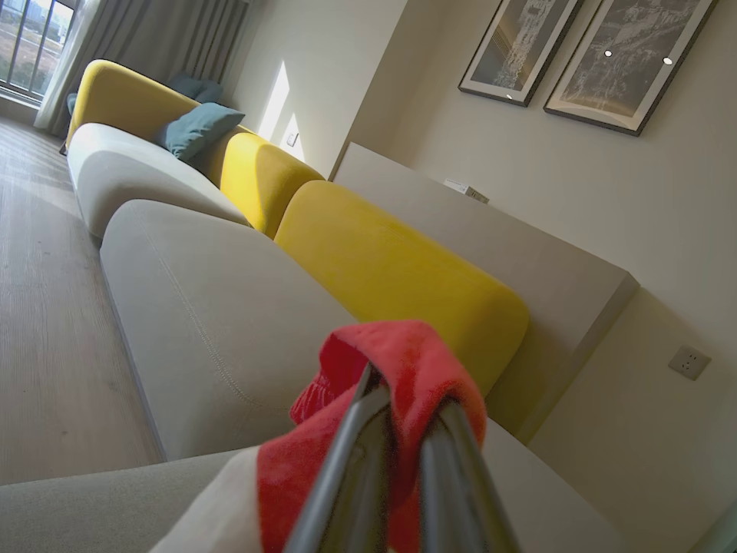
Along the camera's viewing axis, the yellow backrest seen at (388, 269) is 1.11 meters out.
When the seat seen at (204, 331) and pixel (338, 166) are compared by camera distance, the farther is pixel (338, 166).
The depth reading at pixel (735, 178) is 0.93 meters.
